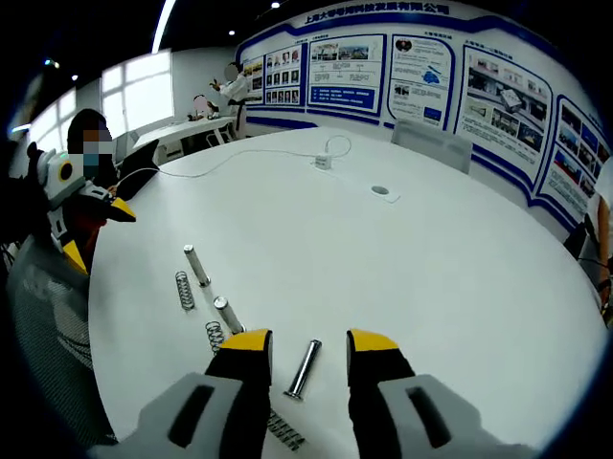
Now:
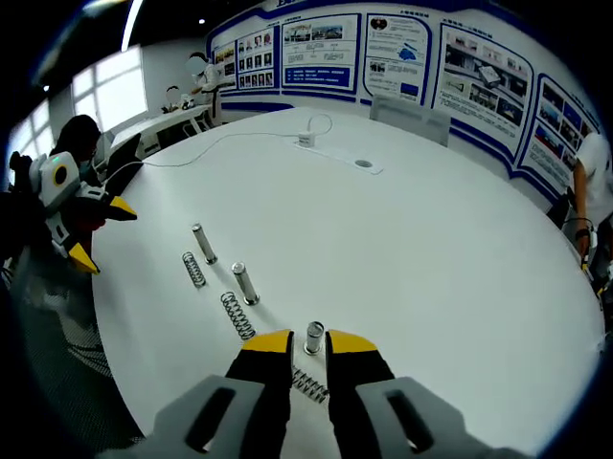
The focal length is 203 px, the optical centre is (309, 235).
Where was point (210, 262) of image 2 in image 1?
[202, 285]
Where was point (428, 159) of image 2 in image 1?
[448, 187]
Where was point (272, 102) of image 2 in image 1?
[296, 120]
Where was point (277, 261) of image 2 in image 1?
[271, 293]
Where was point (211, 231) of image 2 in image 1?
[209, 251]
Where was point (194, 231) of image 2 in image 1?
[186, 253]
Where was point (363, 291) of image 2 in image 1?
hidden
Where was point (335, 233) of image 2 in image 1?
[339, 268]
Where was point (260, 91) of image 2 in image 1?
[285, 108]
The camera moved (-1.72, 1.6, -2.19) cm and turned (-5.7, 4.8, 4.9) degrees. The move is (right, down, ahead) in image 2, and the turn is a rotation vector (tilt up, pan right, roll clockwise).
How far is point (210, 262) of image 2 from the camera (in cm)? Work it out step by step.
Match in image 1: (202, 285)
Lens distortion: too large to triangulate
Depth by eye ≈ 23.2 cm
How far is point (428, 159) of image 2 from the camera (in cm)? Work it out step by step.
Match in image 1: (448, 187)
Lens distortion: too large to triangulate
Depth by eye ≈ 54.3 cm
